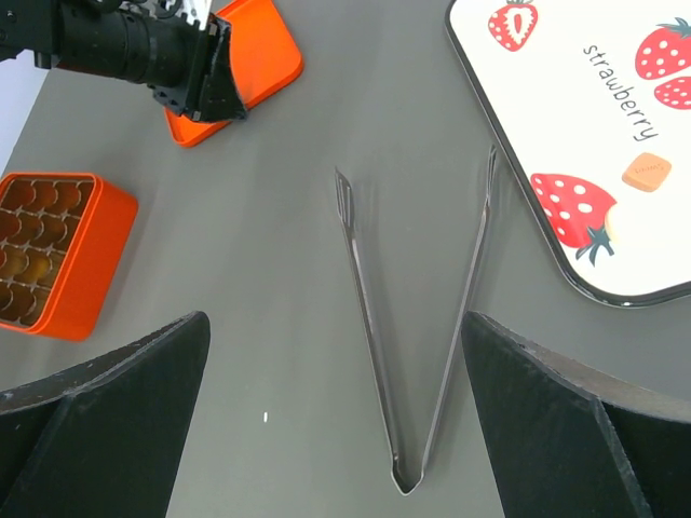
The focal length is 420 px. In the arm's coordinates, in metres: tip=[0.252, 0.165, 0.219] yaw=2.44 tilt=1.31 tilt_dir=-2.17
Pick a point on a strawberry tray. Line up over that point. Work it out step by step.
Strawberry tray: pixel (581, 83)
Where the gripper would land: (432, 389)
Offset right in the image ≈ 0.152 m
Offset up in the image ≈ 0.248 m
Image right, in the arm's axes = (cos(yaw), sin(yaw)) = (cos(2.44), sin(2.44)) = (-0.764, 0.645)
Image up, in the arm's axes = (-sin(yaw), cos(yaw)) = (-0.645, -0.764)
Move = offset right × image right + offset up × image up = 0.152 × (-0.764, 0.645) + 0.248 × (-0.645, -0.764) = (-0.276, -0.091) m
Goal = tip + move = (0.252, 0.165) + (-0.276, -0.091) = (-0.024, 0.074) m
Length of the move = √((-0.276)² + (-0.091)²) = 0.291 m
Lined up before moving (within 0.02 m)? 0.291 ≥ 0.02, so no
